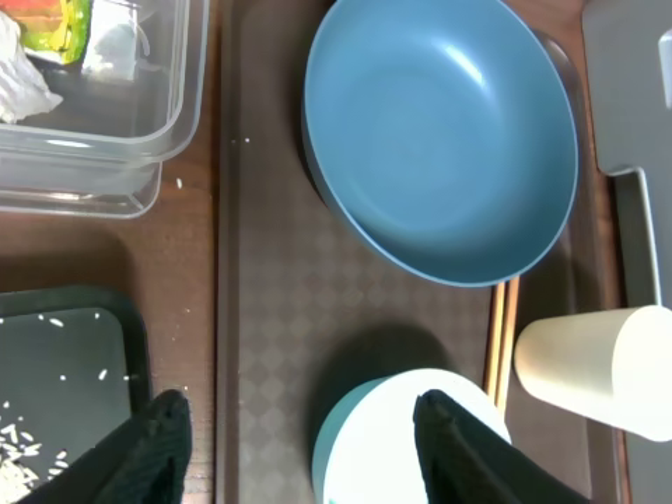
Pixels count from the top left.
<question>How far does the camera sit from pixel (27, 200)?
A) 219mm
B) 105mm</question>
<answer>A</answer>
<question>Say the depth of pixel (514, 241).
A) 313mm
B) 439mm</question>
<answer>A</answer>
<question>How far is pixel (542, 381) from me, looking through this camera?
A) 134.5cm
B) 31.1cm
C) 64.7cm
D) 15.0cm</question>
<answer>B</answer>
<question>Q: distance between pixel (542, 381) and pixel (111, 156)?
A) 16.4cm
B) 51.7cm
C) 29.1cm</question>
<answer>C</answer>
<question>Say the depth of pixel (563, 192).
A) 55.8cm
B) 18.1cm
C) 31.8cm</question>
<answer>C</answer>
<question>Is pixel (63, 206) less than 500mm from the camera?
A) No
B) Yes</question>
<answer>B</answer>
